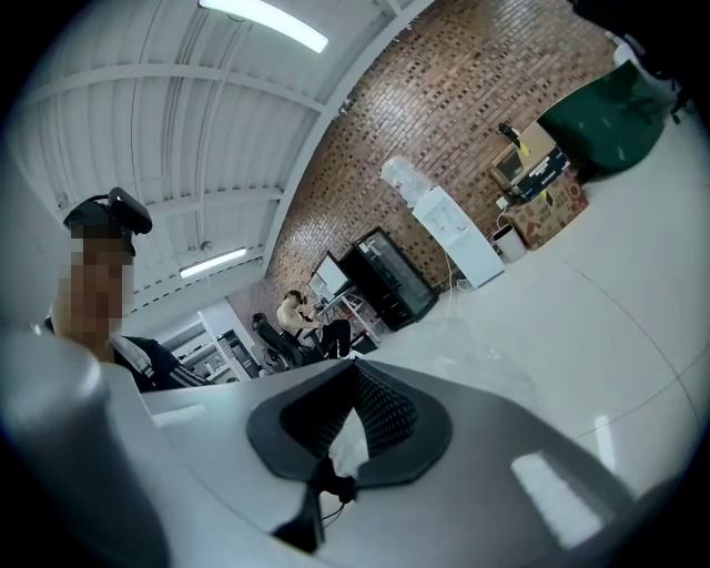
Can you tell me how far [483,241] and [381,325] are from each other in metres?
1.541

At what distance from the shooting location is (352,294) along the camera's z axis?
7.321 feet

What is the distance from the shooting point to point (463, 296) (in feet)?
4.244

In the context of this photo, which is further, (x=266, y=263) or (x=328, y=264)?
(x=266, y=263)

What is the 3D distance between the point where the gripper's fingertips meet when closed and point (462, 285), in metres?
1.727

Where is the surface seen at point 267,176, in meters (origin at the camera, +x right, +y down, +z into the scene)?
(-1.325, -1.543, 2.155)

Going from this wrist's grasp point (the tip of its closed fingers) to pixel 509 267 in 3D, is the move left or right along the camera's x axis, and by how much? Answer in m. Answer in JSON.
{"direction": "right", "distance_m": 1.193}

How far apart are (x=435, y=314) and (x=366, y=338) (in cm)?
72.8

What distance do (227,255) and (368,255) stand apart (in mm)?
2291

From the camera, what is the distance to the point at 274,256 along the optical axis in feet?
10.875

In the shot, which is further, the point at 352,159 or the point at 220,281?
the point at 220,281

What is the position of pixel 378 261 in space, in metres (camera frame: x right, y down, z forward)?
(0.246, -0.175, 1.709)

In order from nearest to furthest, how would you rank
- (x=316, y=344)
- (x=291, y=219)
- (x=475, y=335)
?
(x=475, y=335) < (x=316, y=344) < (x=291, y=219)

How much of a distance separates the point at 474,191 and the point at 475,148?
1.337 feet

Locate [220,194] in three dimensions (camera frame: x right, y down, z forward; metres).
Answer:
(-1.827, -1.134, 1.768)

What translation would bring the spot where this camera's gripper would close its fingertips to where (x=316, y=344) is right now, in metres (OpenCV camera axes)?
(-0.386, 0.629, 1.524)

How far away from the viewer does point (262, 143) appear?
5.462 feet

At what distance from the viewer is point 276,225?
278.5cm

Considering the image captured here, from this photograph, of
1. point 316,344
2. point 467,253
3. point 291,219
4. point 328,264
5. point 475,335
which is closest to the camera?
point 475,335

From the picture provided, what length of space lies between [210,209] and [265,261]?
5.613 feet

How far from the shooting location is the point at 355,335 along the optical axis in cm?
203.9

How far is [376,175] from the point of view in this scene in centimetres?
168.3

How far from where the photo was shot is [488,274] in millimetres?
1113

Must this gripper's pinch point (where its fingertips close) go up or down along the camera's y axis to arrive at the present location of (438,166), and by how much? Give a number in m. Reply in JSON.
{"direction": "up", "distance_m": 1.118}

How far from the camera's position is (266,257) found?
3349mm

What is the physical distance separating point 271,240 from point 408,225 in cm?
256.5
